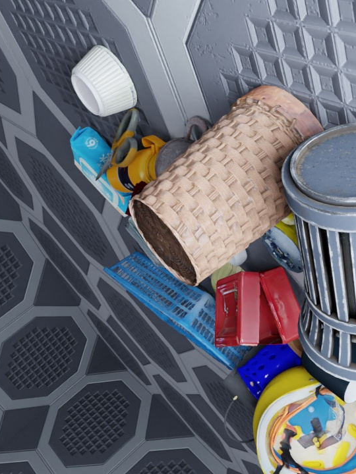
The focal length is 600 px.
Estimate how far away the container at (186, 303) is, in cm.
137.7
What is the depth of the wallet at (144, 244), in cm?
132.1
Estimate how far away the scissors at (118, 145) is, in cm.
110.1
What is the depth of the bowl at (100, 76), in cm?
100.3
